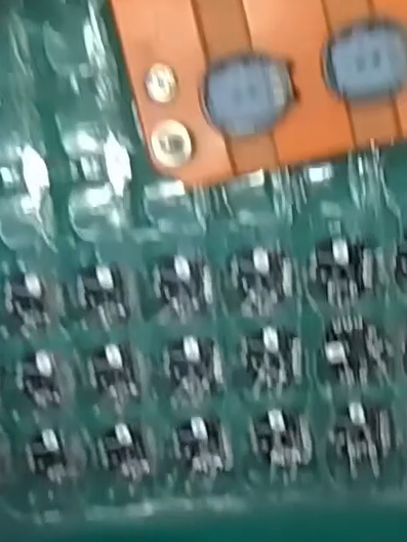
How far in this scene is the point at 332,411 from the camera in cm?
26.8

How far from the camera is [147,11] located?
218mm

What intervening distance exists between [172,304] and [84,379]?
1.86 inches

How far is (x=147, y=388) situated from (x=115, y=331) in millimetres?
26

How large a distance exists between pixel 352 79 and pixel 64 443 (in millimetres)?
183

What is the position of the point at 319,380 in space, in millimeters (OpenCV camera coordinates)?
(46, 43, 267)

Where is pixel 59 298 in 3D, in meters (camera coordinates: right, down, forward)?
(-0.058, 0.011, 0.276)

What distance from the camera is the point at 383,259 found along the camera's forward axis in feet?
0.84

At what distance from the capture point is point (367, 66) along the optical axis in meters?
0.21

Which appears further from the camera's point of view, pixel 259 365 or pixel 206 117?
pixel 259 365

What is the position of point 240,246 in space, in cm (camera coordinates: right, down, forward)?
(1.5, -1.0, 26.5)

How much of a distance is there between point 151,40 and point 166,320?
11.1cm

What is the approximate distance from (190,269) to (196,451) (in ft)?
0.24

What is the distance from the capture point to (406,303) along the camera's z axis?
259mm

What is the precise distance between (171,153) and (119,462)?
0.14 m

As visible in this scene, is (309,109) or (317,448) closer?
(309,109)

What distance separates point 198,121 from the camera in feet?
0.74

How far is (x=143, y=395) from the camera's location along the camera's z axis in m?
0.28

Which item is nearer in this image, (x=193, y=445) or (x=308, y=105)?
(x=308, y=105)

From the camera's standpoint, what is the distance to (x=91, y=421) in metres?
0.28

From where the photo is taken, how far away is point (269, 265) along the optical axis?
263mm
